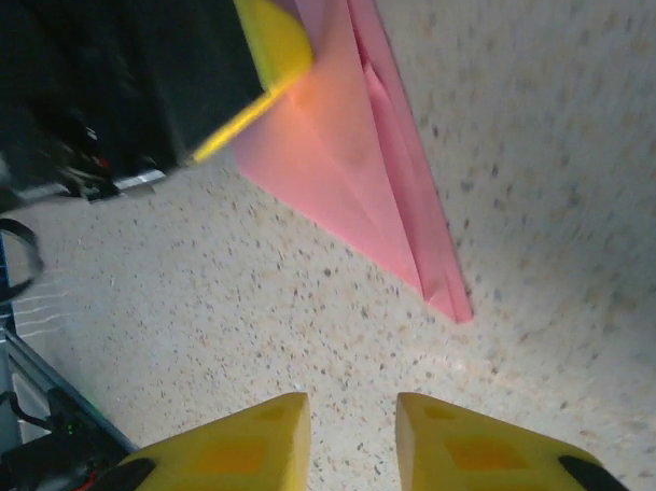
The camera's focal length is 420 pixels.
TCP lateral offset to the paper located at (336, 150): 0.6 centimetres left
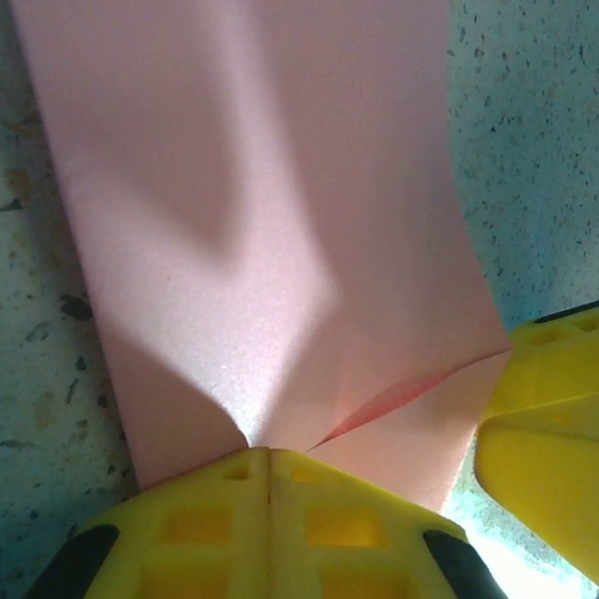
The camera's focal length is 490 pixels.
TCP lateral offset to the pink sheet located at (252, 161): 0.3 centimetres left
